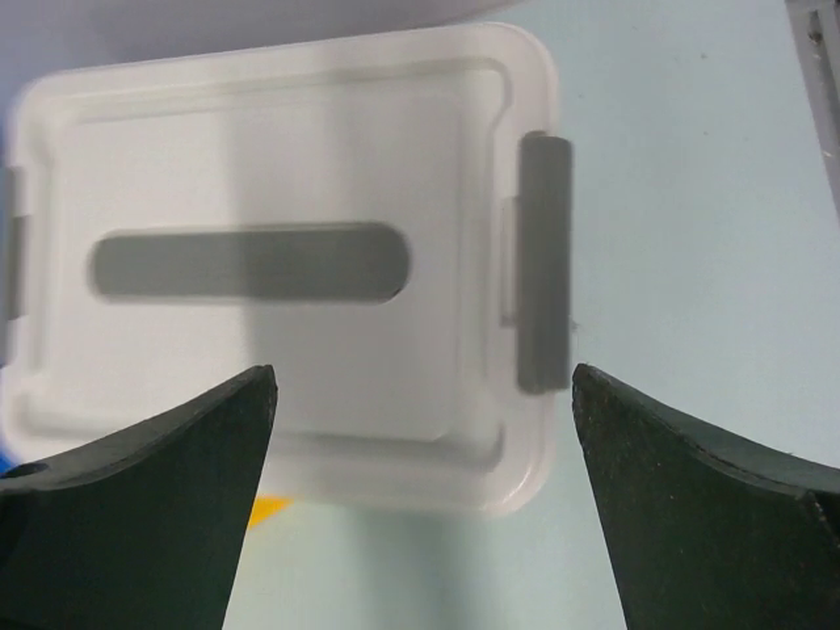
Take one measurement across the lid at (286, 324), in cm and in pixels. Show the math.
Actual size: about 21.5 cm
Endpoints: (281, 492), (295, 45)
Size in the image = sqrt((295 - 281)^2 + (492 - 45)^2) = 447 px
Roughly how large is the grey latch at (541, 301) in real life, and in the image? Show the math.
Actual size: about 11.0 cm
Endpoints: (540, 393), (544, 136)
Size in the image = sqrt((544 - 540)^2 + (393 - 136)^2) = 257 px
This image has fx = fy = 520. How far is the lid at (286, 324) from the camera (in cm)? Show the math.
Depth = focal length * actual size / size in the image = 520 * 21.5 / 447 = 25.0 cm
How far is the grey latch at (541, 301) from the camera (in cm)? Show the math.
Depth = focal length * actual size / size in the image = 520 * 11.0 / 257 = 22.3 cm
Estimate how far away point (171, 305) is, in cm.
25.5
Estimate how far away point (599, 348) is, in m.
0.351
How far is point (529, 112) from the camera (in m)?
0.222
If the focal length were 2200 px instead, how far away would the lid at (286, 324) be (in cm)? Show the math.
Depth = focal length * actual size / size in the image = 2200 * 21.5 / 447 = 105.8 cm
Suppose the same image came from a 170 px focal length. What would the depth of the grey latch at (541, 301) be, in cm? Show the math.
Depth = focal length * actual size / size in the image = 170 * 11.0 / 257 = 7.3 cm
